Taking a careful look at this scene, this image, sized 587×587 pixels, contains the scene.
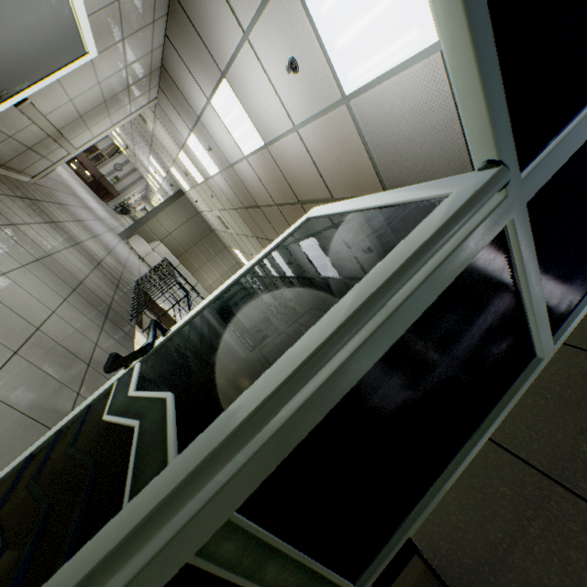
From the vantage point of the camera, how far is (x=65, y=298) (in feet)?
11.0

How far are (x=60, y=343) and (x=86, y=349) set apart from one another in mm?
322

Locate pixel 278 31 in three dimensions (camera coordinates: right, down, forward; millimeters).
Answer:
(-140, -2426, 2719)

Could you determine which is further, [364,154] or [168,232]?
[168,232]

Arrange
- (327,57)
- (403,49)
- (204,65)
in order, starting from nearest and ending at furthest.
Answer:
(403,49), (327,57), (204,65)

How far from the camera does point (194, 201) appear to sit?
1248 cm

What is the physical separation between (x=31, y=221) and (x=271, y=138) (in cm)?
379

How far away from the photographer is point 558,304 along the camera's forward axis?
1.11 meters

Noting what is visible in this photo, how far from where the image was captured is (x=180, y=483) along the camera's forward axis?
53 cm

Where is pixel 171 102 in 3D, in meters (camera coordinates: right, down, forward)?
(-2.56, -4.03, 6.19)

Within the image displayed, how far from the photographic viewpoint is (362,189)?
11.1 ft

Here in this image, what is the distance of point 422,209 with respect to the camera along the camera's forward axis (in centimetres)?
85

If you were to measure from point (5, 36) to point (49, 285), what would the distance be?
2.29m

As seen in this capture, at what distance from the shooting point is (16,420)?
1621 mm

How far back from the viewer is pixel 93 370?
8.77 feet

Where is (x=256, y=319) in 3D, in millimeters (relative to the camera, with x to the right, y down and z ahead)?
(-120, 84, 948)

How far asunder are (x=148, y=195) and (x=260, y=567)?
38.8 meters

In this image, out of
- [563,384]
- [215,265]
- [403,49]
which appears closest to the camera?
[563,384]

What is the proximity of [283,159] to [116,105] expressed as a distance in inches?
152

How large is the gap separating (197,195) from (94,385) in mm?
9957

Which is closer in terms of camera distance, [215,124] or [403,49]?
[403,49]

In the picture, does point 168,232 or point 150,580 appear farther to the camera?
point 168,232

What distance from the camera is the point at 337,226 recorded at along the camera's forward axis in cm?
120
